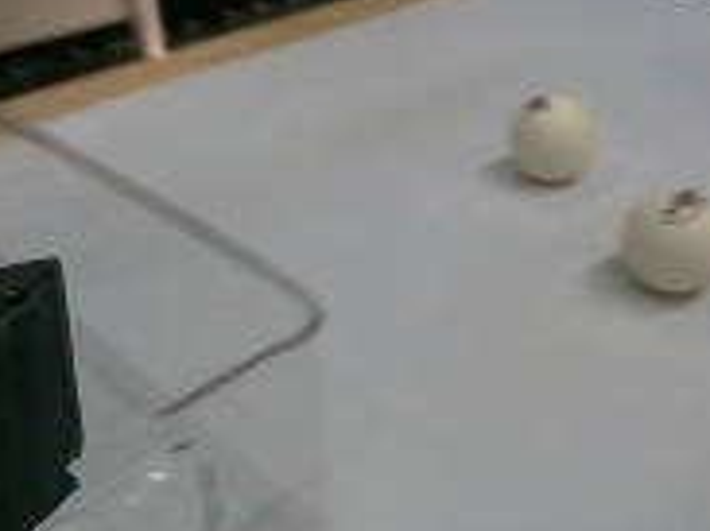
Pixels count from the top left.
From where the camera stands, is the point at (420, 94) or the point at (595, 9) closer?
the point at (420, 94)
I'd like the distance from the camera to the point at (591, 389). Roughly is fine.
approx. 0.27 m
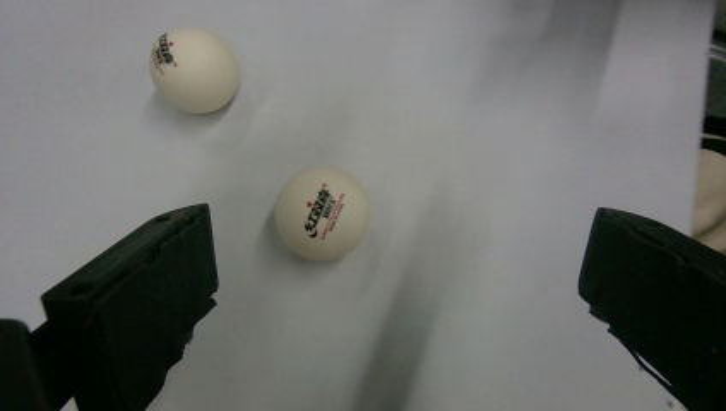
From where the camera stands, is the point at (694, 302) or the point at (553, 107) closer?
the point at (694, 302)
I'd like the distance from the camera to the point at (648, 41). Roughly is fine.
approx. 0.22 m
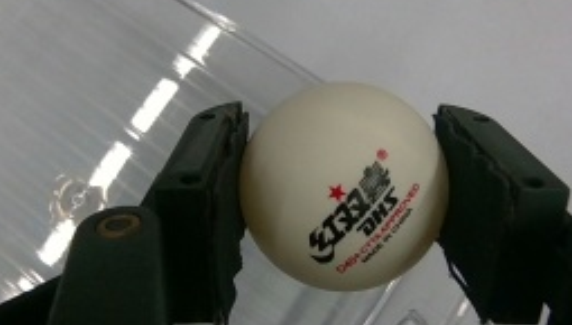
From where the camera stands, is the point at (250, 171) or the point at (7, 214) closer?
the point at (250, 171)
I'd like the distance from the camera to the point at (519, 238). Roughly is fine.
approx. 0.06 m
